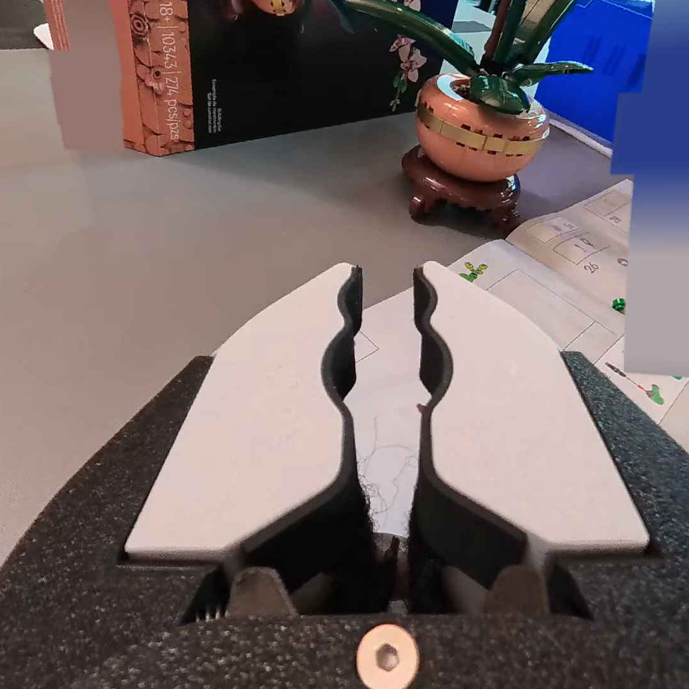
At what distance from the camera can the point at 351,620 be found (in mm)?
56

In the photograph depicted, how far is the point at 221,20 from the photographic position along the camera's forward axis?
0.944 feet

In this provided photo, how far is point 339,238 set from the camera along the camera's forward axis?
28.7cm

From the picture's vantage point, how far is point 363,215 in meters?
0.309

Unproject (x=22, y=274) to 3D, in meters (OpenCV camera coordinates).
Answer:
(-0.138, -0.032, 0.234)

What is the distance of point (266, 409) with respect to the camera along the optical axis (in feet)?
0.284

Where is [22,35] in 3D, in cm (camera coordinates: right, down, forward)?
(-25.8, -25.2, 42.0)

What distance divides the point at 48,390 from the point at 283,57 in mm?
252

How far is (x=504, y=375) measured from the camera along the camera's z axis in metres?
0.088

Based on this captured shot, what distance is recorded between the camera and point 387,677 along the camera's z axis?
0.184 ft

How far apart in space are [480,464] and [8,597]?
0.060 m

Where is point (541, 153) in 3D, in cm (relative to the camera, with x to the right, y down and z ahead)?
(17.4, -16.8, 42.3)

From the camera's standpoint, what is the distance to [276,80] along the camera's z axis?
0.335 m

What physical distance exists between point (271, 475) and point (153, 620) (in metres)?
0.021

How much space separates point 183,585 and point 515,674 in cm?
3.8

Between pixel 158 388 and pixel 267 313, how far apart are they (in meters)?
0.111

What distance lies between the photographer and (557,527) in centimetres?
6.5
